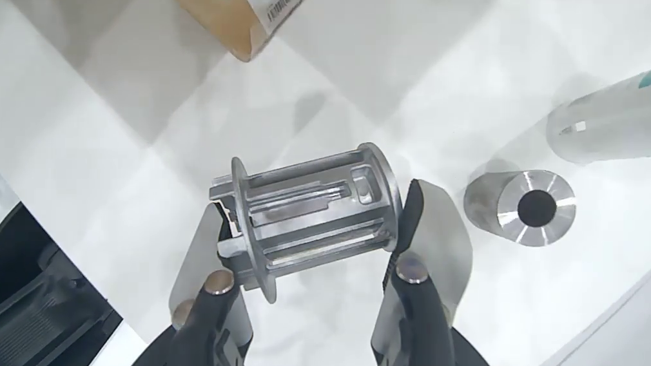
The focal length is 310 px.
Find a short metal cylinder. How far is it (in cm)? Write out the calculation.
Pixel: (524, 207)
Edge pixels: (520, 171), (520, 243)
Span in pixels = 243 - 171 = 72 px
Actual span ~ 3.6 cm
Distance from the camera = focal length * actual span / span in pixels = 310 * 3.6 / 72 = 15.5 cm
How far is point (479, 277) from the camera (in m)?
0.206
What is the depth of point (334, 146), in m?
0.214
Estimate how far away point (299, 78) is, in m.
0.215
